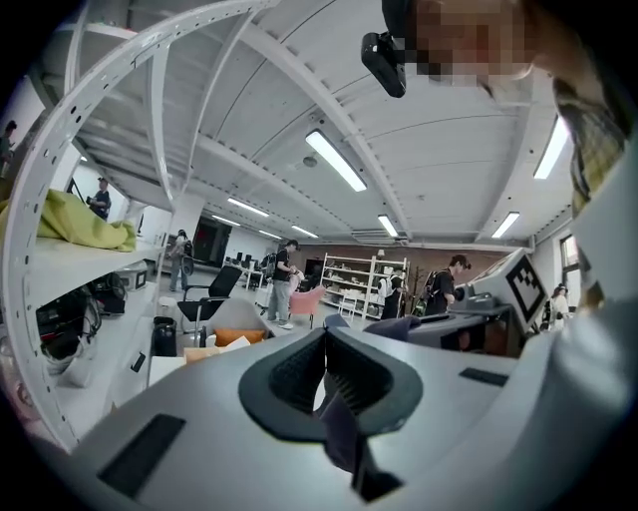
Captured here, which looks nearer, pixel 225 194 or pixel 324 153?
pixel 324 153

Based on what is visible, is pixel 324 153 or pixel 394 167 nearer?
pixel 324 153

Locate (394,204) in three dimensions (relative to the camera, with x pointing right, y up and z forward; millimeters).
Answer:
(1422, 1004, 2709)

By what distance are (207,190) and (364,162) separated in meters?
4.38

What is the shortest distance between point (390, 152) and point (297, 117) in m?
1.31

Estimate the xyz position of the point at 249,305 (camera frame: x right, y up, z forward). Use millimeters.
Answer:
(-587, -414, 1129)

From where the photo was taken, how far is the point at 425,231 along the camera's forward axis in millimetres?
3833

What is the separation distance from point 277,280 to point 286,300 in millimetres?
425

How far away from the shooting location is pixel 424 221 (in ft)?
11.01

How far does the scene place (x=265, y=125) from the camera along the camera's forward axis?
5.314ft

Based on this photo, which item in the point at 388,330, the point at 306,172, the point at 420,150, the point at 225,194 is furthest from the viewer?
the point at 225,194

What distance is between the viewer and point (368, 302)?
14.501 feet

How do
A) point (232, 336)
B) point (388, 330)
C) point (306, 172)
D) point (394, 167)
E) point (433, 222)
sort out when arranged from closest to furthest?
1. point (388, 330)
2. point (232, 336)
3. point (394, 167)
4. point (306, 172)
5. point (433, 222)

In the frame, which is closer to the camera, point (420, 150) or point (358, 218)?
point (420, 150)

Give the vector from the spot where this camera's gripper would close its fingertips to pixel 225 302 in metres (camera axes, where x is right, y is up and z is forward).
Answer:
(-0.745, -0.314, 0.907)

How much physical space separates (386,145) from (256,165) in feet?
7.50

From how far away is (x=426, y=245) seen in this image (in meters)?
3.96

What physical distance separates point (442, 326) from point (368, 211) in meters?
3.83

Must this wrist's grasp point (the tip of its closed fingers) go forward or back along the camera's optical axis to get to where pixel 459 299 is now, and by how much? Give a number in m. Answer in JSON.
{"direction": "forward", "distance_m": 0.036}

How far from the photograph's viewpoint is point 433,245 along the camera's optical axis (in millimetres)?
3829

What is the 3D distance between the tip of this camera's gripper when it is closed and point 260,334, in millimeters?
1163

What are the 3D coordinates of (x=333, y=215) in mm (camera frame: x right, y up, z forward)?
(342, 1168, 4285)

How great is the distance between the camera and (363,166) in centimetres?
215.8

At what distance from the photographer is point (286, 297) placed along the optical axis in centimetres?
271.0

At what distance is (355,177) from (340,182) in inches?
32.25

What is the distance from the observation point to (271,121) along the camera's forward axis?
155.5cm

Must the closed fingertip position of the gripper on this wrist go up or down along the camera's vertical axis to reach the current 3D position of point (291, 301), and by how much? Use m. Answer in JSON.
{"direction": "down", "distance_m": 0.874}
